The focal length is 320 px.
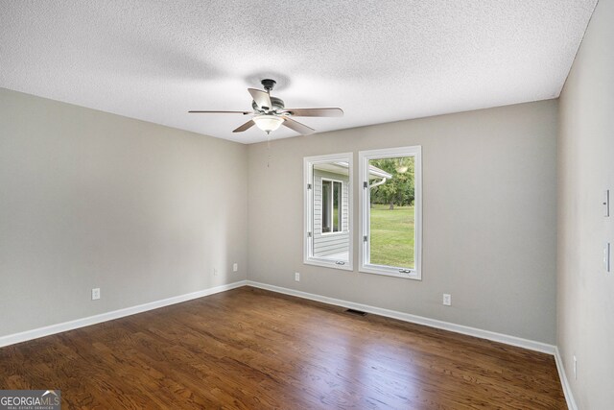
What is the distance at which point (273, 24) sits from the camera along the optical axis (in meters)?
2.03

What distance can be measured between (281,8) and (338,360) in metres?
2.87

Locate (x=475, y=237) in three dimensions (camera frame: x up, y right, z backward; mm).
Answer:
(-370, 1911, -3629)

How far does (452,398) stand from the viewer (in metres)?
2.40

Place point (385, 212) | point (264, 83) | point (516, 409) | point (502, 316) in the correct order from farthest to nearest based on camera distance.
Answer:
1. point (385, 212)
2. point (502, 316)
3. point (264, 83)
4. point (516, 409)

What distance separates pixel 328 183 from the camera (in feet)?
18.1

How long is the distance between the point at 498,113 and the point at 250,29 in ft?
9.34

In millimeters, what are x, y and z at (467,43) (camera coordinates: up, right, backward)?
(1121, 1118, -2225)

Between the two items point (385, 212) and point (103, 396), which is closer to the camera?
point (103, 396)

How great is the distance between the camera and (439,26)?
2.02 metres

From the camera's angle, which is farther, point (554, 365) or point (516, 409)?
point (554, 365)

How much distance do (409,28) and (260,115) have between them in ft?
4.61

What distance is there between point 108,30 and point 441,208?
3620mm

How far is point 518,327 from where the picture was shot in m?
3.37

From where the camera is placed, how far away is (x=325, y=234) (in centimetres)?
534

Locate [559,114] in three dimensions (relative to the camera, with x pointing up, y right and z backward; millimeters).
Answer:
(872, 2444, -3092)

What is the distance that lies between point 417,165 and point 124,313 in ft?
13.8

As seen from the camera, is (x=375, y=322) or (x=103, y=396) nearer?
(x=103, y=396)

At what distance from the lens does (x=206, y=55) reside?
2.43 metres

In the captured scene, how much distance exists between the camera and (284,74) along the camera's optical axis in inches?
109

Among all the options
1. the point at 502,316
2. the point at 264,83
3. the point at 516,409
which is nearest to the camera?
the point at 516,409

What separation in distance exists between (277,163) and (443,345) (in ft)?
11.8

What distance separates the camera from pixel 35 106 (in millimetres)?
3381
